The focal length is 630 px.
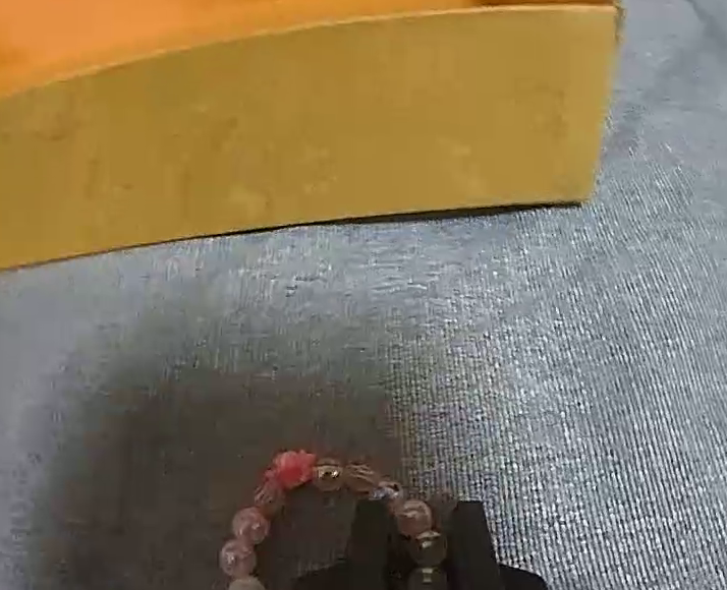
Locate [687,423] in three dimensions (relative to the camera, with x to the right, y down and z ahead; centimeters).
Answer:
(7.5, 2.9, 12.8)

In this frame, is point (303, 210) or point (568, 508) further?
point (303, 210)

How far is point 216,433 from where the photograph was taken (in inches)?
5.57

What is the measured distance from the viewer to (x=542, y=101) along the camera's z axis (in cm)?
14.7

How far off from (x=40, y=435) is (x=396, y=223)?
4.55 inches

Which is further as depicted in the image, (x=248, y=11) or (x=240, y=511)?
(x=248, y=11)

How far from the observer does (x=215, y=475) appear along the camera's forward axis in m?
0.135

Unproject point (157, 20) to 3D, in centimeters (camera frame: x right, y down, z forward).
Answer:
(-11.7, -15.6, 31.6)

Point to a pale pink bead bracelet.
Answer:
(255, 536)

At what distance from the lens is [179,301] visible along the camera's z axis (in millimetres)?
169

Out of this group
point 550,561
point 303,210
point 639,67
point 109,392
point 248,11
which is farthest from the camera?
point 248,11

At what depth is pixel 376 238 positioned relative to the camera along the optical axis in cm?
17.7

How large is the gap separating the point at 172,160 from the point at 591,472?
0.130 metres

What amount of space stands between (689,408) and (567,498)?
0.127ft

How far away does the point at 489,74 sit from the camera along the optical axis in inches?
5.61

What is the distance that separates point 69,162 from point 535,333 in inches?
5.23

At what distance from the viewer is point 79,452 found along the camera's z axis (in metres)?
0.142

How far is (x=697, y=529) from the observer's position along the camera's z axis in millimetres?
112
